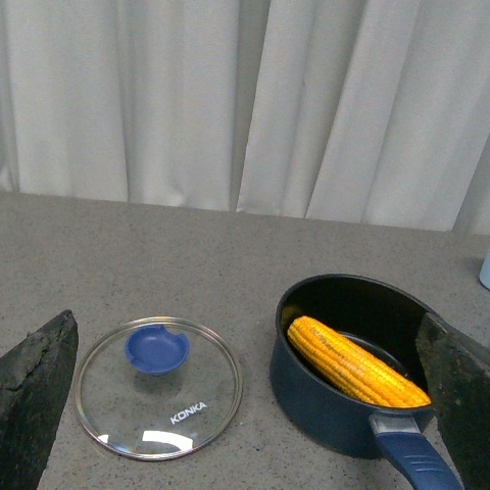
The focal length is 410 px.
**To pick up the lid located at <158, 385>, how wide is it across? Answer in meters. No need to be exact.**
0.17 meters

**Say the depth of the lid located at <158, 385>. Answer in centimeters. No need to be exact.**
42 centimeters

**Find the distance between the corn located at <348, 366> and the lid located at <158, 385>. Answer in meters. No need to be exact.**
0.19 meters

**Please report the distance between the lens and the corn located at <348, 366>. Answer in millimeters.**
375 millimeters

